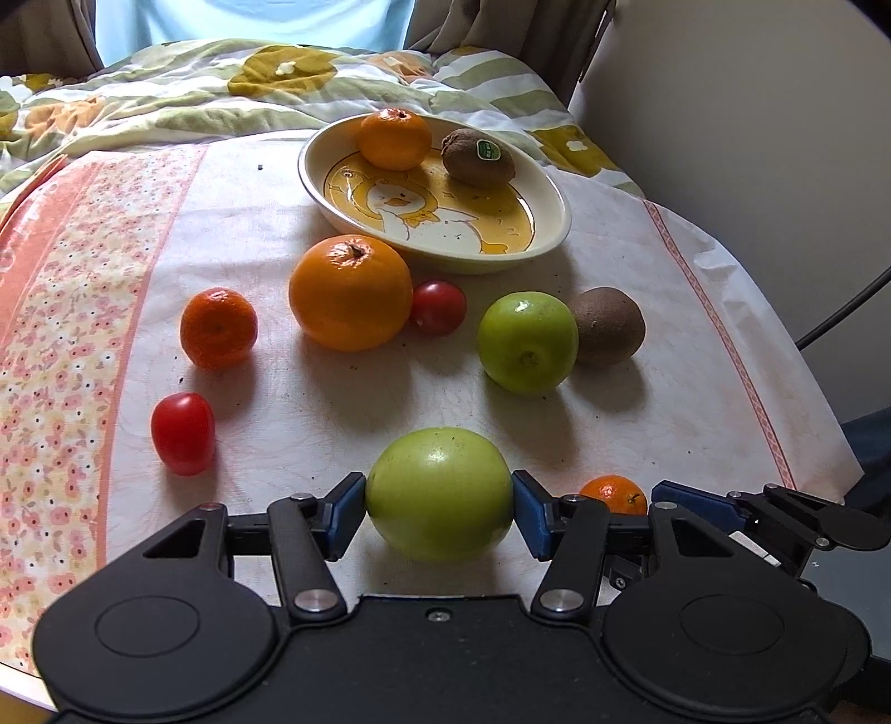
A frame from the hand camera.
[request] If the green apple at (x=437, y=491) is tapped gently on its right side as the camera sees it, so it shifts a bit, are the kiwi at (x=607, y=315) and the green apple further apart or closer together afterwards?
[reply] further apart
[request] If the image were rotated a full 360 degrees, which side would the kiwi be on, right or left?
[reply] right
[request] Which of the green apple or the kiwi would a ball rolled straight from the camera at constant speed hit first, if aimed at each in turn?
[reply] the green apple
